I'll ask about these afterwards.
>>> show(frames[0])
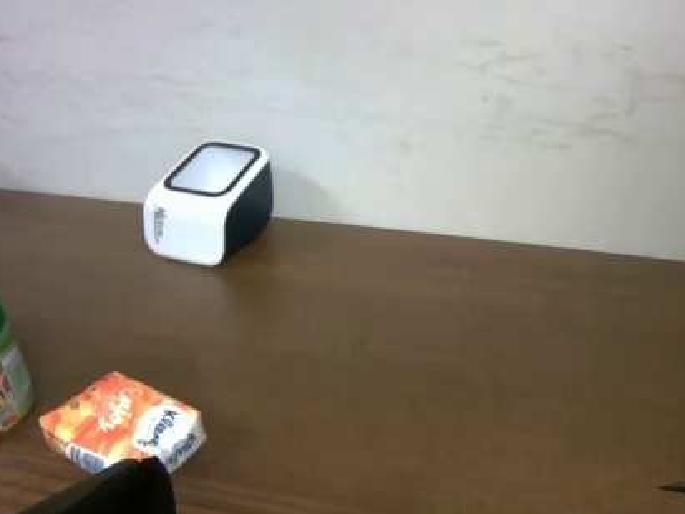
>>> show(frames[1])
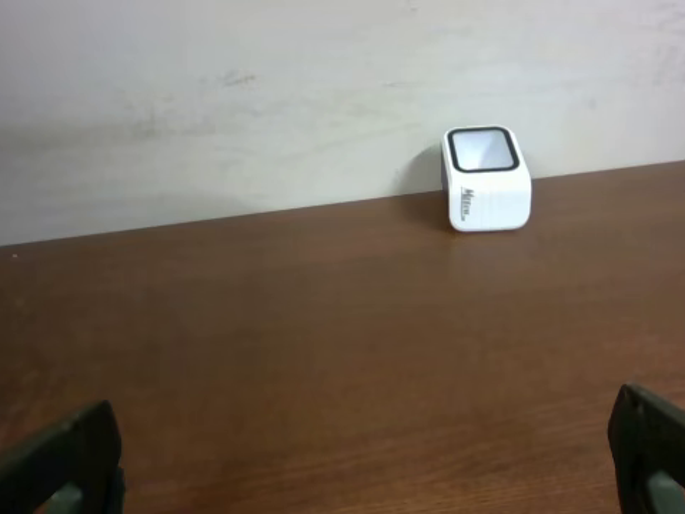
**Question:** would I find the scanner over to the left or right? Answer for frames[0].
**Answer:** Left

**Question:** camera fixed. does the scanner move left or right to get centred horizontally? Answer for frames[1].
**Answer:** Left

